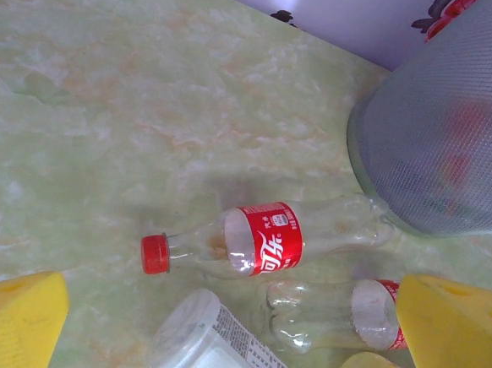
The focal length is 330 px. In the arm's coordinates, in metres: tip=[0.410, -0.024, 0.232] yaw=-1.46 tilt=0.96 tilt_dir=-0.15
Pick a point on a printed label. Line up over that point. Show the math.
Printed label: at (240, 339)
Where the gripper would land: (142, 290)
Error right in the image ≈ 0.067 m
Error up in the image ≈ -0.033 m
Image right, in the arm's axes = (cos(yaw), sin(yaw)) = (cos(-1.46), sin(-1.46)) = (0.111, -0.994)
Image up, in the arm's axes = (-sin(yaw), cos(yaw)) = (0.994, 0.111)
Move = error right × image right + error up × image up = 0.067 × (0.111, -0.994) + (-0.033) × (0.994, 0.111) = (-0.025, -0.070) m
Target = tip + move = (0.410, -0.024) + (-0.025, -0.070) = (0.385, -0.094) m
Length of the move = √((-0.025)² + (-0.070)²) = 0.074 m
Lined up before moving (within 0.02 m)? 0.074 ≥ 0.02, so no
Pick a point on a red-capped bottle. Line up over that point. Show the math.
Red-capped bottle: at (265, 237)
Where the gripper would land: (142, 290)
Error right in the image ≈ 0.086 m
Error up in the image ≈ 0.042 m
Image right, in the arm's axes = (cos(yaw), sin(yaw)) = (cos(-1.46), sin(-1.46)) = (0.111, -0.994)
Image up, in the arm's axes = (-sin(yaw), cos(yaw)) = (0.994, 0.111)
Move = error right × image right + error up × image up = 0.086 × (0.111, -0.994) + 0.042 × (0.994, 0.111) = (0.051, -0.081) m
Target = tip + move = (0.410, -0.024) + (0.051, -0.081) = (0.461, -0.105) m
Length of the move = √(0.051² + (-0.081)²) = 0.096 m
Lined up before moving (within 0.02 m)? 0.096 ≥ 0.02, so no
